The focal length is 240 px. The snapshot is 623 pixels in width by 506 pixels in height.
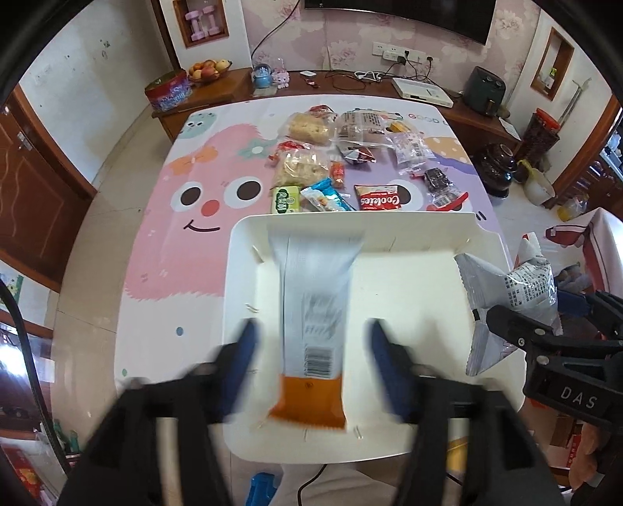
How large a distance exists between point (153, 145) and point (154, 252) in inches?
72.72

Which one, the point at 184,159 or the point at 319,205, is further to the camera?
the point at 184,159

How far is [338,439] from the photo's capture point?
0.674 feet

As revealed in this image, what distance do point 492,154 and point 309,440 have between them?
1.511 metres

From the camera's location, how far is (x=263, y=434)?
0.217 meters

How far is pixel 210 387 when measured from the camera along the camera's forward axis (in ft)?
0.229

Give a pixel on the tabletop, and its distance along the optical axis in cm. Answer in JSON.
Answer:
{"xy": [156, 241], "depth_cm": 34.7}

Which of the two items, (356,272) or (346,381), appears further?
(356,272)

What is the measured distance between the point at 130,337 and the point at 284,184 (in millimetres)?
344

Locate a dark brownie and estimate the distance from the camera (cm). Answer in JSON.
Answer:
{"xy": [438, 179], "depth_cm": 35.6}

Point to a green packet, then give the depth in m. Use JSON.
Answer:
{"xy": [286, 199], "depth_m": 0.341}

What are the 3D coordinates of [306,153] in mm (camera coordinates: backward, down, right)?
(-368, -182, -6)

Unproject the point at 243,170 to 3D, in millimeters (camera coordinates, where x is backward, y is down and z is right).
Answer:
(-394, -167, -118)

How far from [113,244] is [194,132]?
120.8 centimetres

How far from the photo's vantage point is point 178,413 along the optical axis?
5.2 centimetres

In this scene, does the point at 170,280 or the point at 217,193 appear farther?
the point at 217,193

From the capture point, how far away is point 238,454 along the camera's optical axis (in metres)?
0.156

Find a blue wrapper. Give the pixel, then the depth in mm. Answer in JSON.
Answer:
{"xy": [325, 197], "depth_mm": 328}

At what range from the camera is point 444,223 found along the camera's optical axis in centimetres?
25.7

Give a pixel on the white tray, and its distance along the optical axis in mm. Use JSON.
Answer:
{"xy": [421, 230], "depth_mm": 270}

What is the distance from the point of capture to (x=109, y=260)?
110.1 centimetres

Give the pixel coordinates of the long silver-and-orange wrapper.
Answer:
[312, 311]

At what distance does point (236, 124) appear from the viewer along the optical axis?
1.503 ft
